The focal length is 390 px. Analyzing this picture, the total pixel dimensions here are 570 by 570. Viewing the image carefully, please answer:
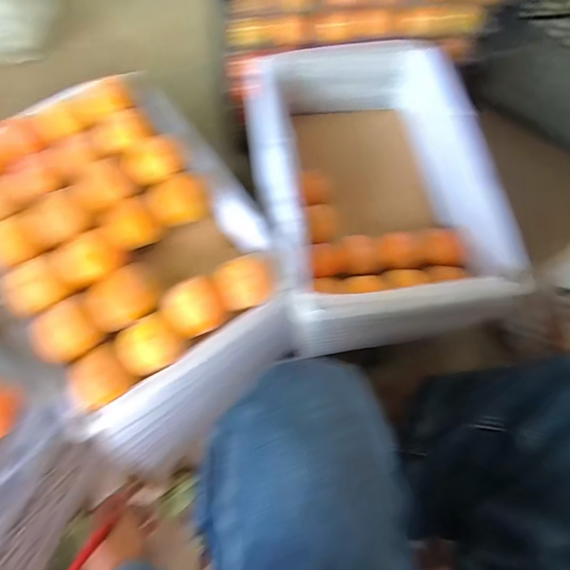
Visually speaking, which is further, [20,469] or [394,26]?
[394,26]

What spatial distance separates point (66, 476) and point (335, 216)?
1.812ft

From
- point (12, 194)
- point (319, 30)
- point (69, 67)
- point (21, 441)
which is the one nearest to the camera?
point (21, 441)

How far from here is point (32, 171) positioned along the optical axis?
0.49 meters

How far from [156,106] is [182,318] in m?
0.32

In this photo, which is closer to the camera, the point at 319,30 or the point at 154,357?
the point at 154,357

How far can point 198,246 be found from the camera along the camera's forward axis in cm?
50.3

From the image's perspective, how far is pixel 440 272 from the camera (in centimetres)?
56.1

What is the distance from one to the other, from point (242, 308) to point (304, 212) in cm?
15.6

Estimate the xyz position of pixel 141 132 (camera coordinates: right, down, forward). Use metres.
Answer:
(-0.193, -0.205, 0.522)

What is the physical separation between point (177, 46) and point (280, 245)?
69.6 cm

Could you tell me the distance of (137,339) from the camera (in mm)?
422

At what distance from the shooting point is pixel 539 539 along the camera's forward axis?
32.2cm

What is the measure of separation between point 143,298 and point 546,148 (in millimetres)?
823

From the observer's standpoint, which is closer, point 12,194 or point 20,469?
point 20,469

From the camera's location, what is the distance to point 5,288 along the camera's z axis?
0.43 meters

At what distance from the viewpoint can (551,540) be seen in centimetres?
31.7

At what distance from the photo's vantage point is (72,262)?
0.45 meters

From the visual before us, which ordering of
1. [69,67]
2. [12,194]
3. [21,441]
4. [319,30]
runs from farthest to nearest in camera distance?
[69,67]
[319,30]
[12,194]
[21,441]

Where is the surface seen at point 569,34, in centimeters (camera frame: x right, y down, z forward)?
(62.4, -54.8, 85.0)

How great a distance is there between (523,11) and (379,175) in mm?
540

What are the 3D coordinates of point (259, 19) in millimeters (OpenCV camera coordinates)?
(-38, -398, 582)

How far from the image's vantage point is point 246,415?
0.926 feet
